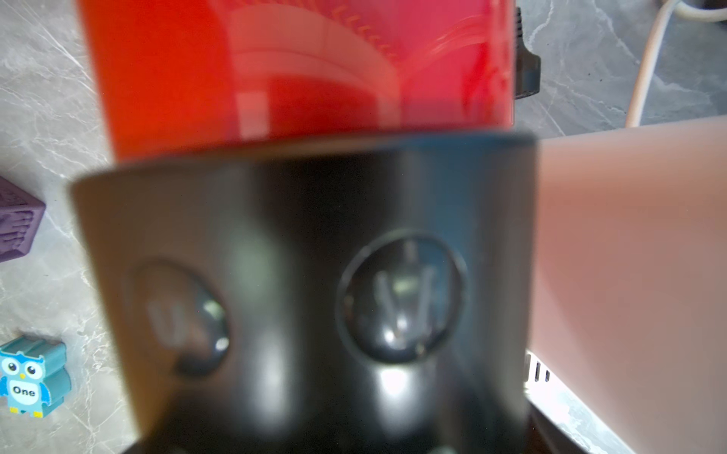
- extra depth of pixel (74, 439) over pixel (96, 89): 62 mm.
- extra depth of pixel (62, 428) over pixel (90, 19): 68 mm.
- camera range to pixel (75, 110): 222 mm.
- depth to pixel (97, 76): 217 mm.
- pixel (602, 75) depth (from camera): 206 mm.
